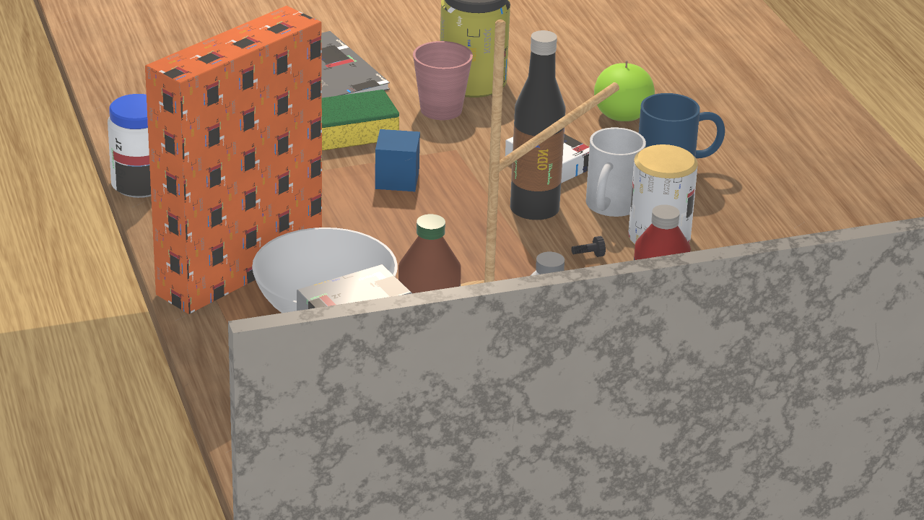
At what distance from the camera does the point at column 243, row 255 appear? About 2.66 m from the camera.
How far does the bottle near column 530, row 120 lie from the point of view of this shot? Somewhere near 2.76 m.
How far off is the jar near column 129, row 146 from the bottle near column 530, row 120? About 0.48 m apart.
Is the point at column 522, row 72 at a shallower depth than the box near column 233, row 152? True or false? False
